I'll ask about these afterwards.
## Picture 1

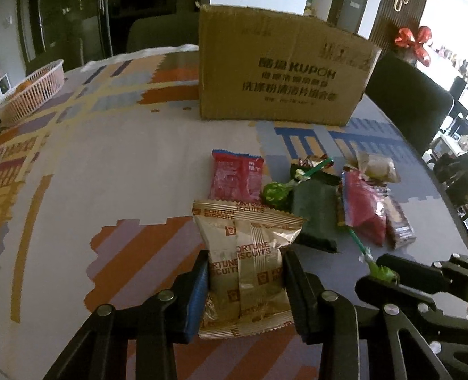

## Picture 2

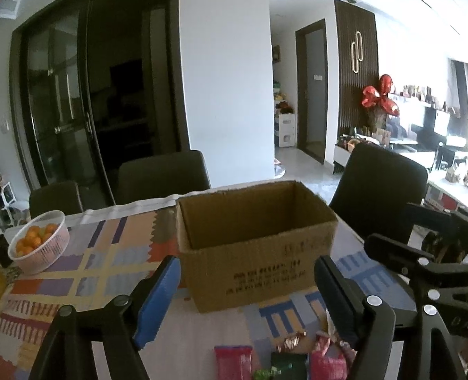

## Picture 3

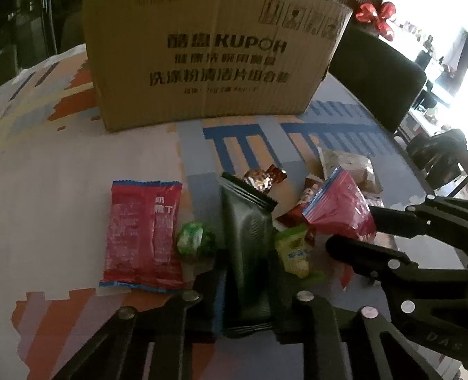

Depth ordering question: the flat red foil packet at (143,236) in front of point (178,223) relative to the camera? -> Yes.
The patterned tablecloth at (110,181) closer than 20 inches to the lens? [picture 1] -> Yes.
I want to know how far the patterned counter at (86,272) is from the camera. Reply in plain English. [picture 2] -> It's 16.1 inches away.
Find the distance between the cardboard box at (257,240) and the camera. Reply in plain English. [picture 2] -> Looks like 10.4 inches.
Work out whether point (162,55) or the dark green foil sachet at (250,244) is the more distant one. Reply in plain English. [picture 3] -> The more distant is point (162,55).
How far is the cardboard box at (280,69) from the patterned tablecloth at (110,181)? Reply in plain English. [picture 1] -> Just about 9.3 inches.
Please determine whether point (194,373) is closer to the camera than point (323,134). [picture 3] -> Yes.
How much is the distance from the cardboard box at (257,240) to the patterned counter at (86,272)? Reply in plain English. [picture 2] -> I get 17.5 inches.
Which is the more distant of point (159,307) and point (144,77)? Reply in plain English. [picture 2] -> The farther one is point (144,77).
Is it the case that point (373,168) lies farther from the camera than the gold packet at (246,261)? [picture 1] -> Yes.
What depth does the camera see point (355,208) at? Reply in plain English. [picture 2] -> Around 30.8 inches.
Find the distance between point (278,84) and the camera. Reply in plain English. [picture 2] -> 151.1 inches or so.
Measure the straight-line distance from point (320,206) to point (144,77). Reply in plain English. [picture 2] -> That's roughly 63.0 inches.
